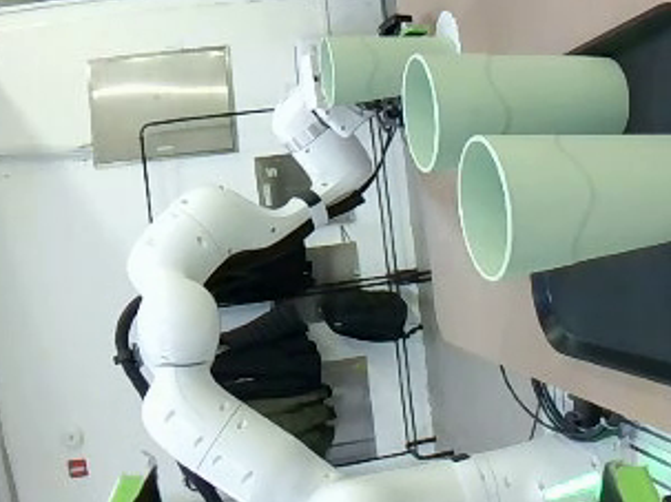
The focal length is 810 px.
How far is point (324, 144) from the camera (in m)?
1.153
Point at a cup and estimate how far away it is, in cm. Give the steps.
Position in the image: (570, 197)
Edge pixels: (594, 136), (594, 257)
Span in pixels = 257 - 136 = 121 px
Physical span ≈ 7.2 cm
Depth = focal length * physical span / span in pixels = 810 * 7.2 / 121 = 48.2 cm
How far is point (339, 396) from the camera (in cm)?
435.7
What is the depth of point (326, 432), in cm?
412.2
